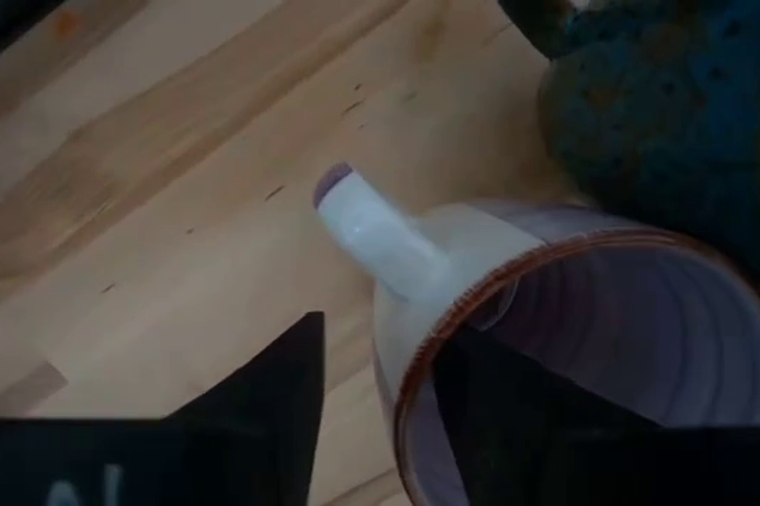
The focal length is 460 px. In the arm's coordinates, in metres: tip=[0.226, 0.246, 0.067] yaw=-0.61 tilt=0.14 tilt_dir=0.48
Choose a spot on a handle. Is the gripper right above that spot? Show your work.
Handle: pixel (373, 231)
Going straight down, the gripper lands at: (385, 336)
Offset right in the picture ~ -0.004 m
Offset up in the picture ~ 0.027 m
Picture right, in the arm's axes = (cos(yaw), sin(yaw)) = (cos(-0.61), sin(-0.61)) = (0.820, -0.573)
Picture up, in the arm's axes = (-sin(yaw), cos(yaw)) = (0.573, 0.820)
Move = offset right * picture right + offset up * picture up = -0.004 * (0.820, -0.573) + 0.027 * (0.573, 0.820) = (0.012, 0.024) m
New position = tip + move = (0.226, 0.246) + (0.012, 0.024) = (0.238, 0.270) m
Distance to move = sqrt(0.012**2 + 0.024**2) = 0.027 m
Lined up (within 0.02 m)? 0.027 >= 0.02, so no
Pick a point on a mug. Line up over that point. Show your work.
Mug: pixel (601, 293)
Going straight down, the gripper lands at: (385, 336)
Offset right in the picture ~ 0.067 m
Offset up in the picture ~ 0.002 m
Picture right, in the arm's axes = (cos(yaw), sin(yaw)) = (cos(-0.61), sin(-0.61)) = (0.820, -0.573)
Picture up, in the arm's axes = (-sin(yaw), cos(yaw)) = (0.573, 0.820)
Move = offset right * picture right + offset up * picture up = 0.067 * (0.820, -0.573) + 0.002 * (0.573, 0.820) = (0.056, -0.037) m
New position = tip + move = (0.226, 0.246) + (0.056, -0.037) = (0.282, 0.209) m
Distance to move = sqrt(0.056**2 + (-0.037)**2) = 0.067 m
Already lined up (within 0.02 m)? 0.067 >= 0.02, so no
